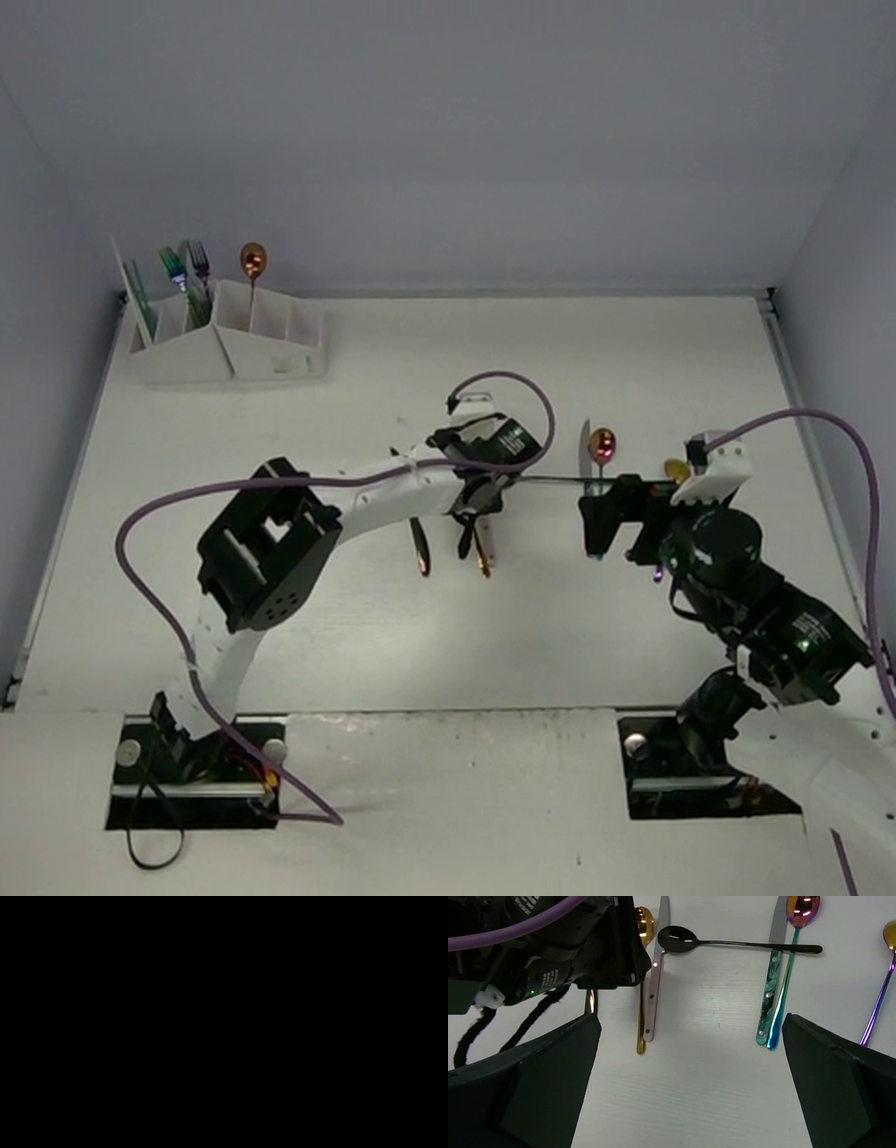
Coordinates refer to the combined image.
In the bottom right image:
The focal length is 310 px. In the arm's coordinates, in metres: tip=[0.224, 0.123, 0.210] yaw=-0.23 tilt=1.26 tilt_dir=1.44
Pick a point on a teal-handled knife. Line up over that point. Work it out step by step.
Teal-handled knife: pixel (774, 975)
Spot straight below the gripper: (749, 1067)
Error right in the picture ≈ 0.036 m
Error up in the picture ≈ 0.103 m
Picture right, in the arm's axes = (cos(yaw), sin(yaw)) = (cos(-0.23), sin(-0.23)) = (0.974, -0.228)
Picture up, in the arm's axes = (-sin(yaw), cos(yaw)) = (0.228, 0.974)
Move = error right * picture right + error up * picture up = 0.036 * (0.974, -0.228) + 0.103 * (0.228, 0.974) = (0.059, 0.092) m
New position = tip + move = (0.224, 0.123) + (0.059, 0.092) = (0.283, 0.215) m
Length of the move = sqrt(0.059^2 + 0.092^2) = 0.109 m
Lined up to begin with (within 0.02 m)? 0.109 >= 0.02, so no
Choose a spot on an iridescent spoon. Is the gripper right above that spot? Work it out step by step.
Iridescent spoon: pixel (803, 901)
Spot straight below the gripper: (749, 1067)
Error right in the picture ≈ 0.080 m
Error up in the picture ≈ 0.188 m
Picture right, in the arm's axes = (cos(yaw), sin(yaw)) = (cos(-0.23), sin(-0.23)) = (0.974, -0.228)
Picture up, in the arm's axes = (-sin(yaw), cos(yaw)) = (0.228, 0.974)
Move = error right * picture right + error up * picture up = 0.080 * (0.974, -0.228) + 0.188 * (0.228, 0.974) = (0.121, 0.165) m
New position = tip + move = (0.224, 0.123) + (0.121, 0.165) = (0.345, 0.288) m
Length of the move = sqrt(0.121^2 + 0.165^2) = 0.205 m
Lined up (within 0.02 m)? 0.205 >= 0.02, so no
